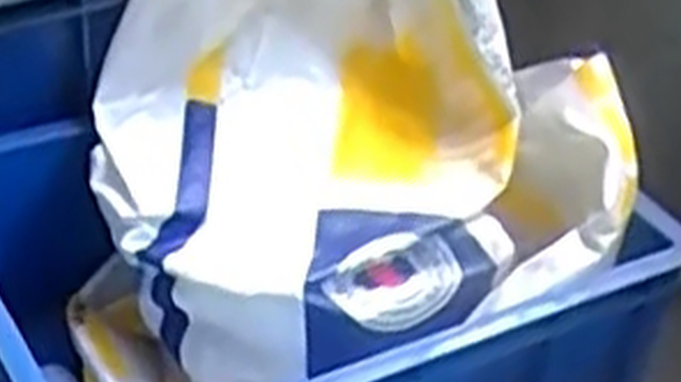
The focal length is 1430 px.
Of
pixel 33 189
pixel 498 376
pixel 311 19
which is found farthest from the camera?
pixel 311 19

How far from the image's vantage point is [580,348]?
0.842m

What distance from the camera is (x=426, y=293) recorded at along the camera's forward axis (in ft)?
2.763

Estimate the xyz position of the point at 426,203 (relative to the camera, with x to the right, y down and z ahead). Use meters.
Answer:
(0.054, 0.008, 0.902)

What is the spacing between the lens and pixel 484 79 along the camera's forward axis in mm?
905

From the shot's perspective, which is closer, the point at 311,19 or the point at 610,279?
the point at 610,279

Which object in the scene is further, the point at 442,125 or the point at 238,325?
the point at 442,125

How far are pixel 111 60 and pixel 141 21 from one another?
0.030m

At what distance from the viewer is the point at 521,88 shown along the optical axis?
906 millimetres

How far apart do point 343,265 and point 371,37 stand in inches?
8.14

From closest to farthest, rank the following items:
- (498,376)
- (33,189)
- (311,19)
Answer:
(498,376) → (33,189) → (311,19)

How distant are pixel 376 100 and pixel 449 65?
56mm

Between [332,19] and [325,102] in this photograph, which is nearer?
[325,102]

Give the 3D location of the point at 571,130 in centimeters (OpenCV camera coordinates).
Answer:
(14.0, -3.7, 86.9)

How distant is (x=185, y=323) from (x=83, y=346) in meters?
0.066

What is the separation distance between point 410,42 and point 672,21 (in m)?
0.372

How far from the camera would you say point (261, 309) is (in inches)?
32.50

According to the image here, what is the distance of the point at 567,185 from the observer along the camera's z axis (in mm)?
883

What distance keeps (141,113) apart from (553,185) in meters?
0.261

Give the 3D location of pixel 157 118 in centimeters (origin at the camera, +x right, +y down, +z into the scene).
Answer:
(-11.7, -4.6, 90.6)

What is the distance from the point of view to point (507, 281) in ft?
2.781

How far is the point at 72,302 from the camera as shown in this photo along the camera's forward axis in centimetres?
94.1

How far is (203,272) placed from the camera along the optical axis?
0.843 meters
